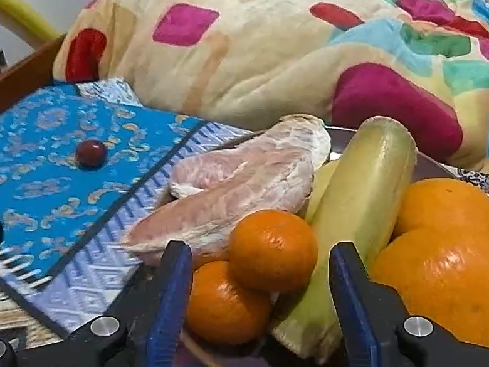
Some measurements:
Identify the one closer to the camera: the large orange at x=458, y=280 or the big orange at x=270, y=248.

the large orange

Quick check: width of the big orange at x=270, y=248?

approx. 3.3 centimeters

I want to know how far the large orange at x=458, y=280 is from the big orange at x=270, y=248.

approx. 6.6 centimeters

